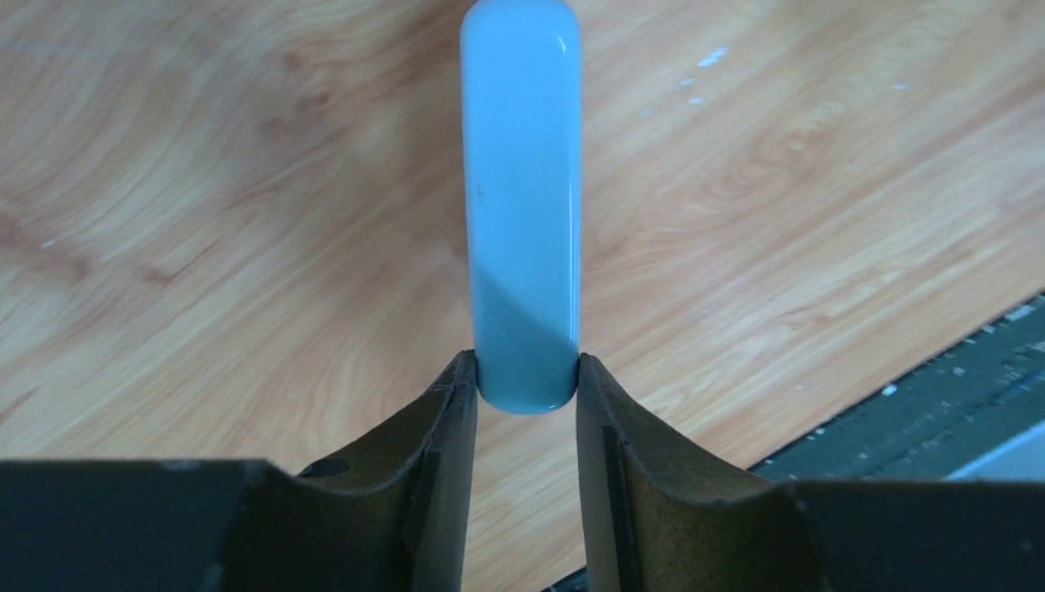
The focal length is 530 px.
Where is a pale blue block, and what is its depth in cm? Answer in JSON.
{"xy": [520, 199], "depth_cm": 12.6}
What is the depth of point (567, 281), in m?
0.13
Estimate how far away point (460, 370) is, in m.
0.12
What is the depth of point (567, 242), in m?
0.13
